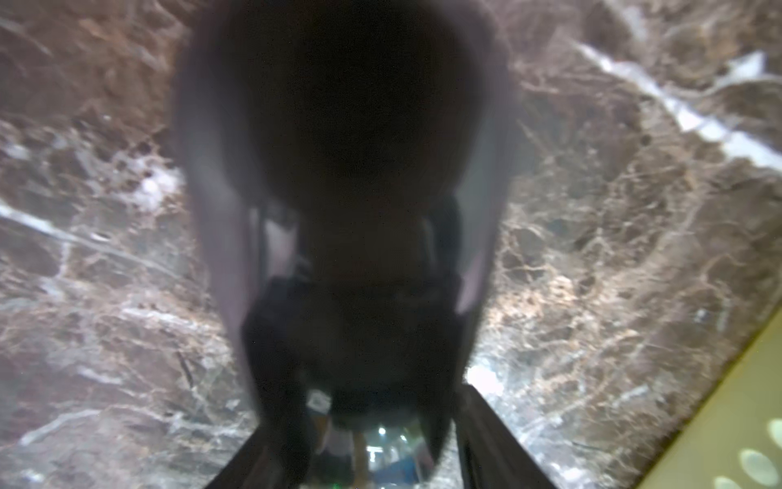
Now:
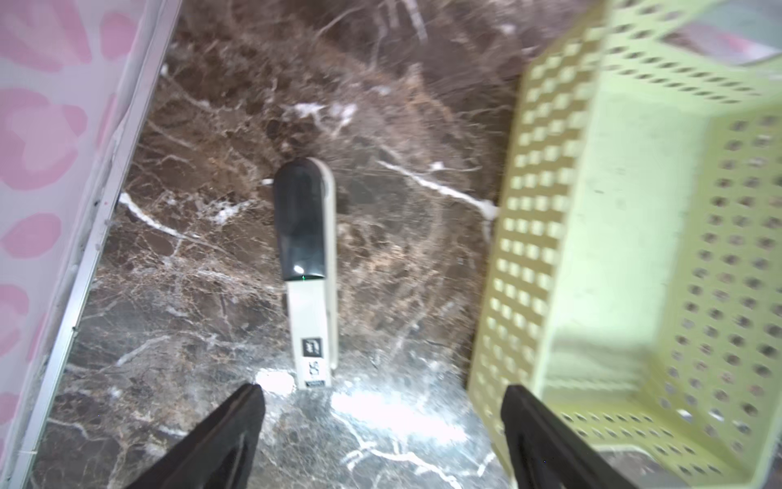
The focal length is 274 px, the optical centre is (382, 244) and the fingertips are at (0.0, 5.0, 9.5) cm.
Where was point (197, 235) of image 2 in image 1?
[101, 235]
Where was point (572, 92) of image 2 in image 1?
out of view
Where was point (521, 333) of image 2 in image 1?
out of view
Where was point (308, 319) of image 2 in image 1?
out of view
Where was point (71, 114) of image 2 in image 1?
out of view
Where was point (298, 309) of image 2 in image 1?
out of view
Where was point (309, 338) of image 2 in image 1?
out of view
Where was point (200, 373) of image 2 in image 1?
[165, 462]
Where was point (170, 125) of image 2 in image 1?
out of view
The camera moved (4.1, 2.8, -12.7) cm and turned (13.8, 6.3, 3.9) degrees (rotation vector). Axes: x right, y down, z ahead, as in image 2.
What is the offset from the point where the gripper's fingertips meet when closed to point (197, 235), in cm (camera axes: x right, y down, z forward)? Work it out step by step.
In image 1: (101, 235)
Lens distortion: small
Corrected for the turn = (101, 235) rotated by (-13.8, -6.3, -3.9) degrees = (22, 329)
Disparity in x = 22 − 197 = -175 px
Pixels from centre = 22 − 382 = -360 px
Depth = (focal length × move right − pixels from centre × move ahead) / disparity = (274 × 4.1 − (-360) × (-12.7)) / (-175) = (1123.4 − 4572) / (-175) = -3448.6 / (-175) = 19.7 cm
Right of the camera = (x − centre x) × depth / focal length = (197 − 382) × 19.7 / 274 = -13.3 cm
Down from the camera = (y − centre y) × depth / focal length = (235 − 244) × 19.7 / 274 = -0.6 cm
From the fingertips = (right, down, depth) − fingertips = (-13.3, -0.6, 19.7) − (0.0, 5.0, 9.5) = (-13.3, -5.6, 10.2) cm
Would closing now pinch that exact spot? no
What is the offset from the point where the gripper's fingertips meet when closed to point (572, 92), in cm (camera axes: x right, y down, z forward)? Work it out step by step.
In image 1: out of view, so can't triangulate
Depth by eye ≈ 16.0 cm
Right of the camera ≈ 11.2 cm
Down from the camera ≈ -8.3 cm
From the fingertips = (right, down, depth) − fingertips = (11.2, -8.3, 16.0) − (0.0, 5.0, 9.5) = (11.2, -13.3, 6.5) cm
Would closing now pinch that exact spot? no
